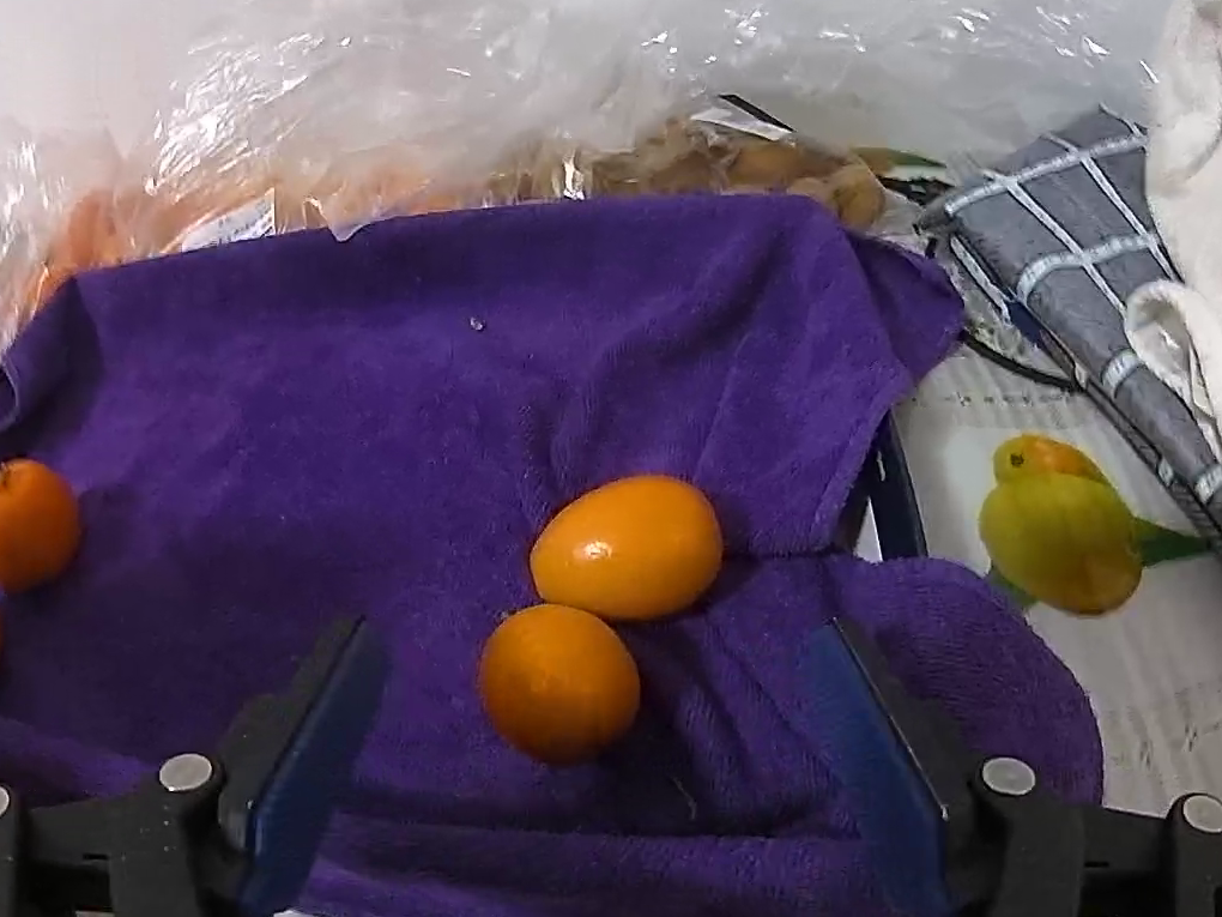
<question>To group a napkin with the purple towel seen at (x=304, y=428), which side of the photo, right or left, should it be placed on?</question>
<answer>left</answer>
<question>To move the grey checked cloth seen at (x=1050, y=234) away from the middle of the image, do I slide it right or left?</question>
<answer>right</answer>
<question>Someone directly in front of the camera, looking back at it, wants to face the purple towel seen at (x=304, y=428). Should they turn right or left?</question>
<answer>right</answer>
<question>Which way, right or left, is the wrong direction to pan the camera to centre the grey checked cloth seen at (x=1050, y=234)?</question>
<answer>left</answer>
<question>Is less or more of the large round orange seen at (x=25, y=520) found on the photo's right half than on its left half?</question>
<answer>less</answer>
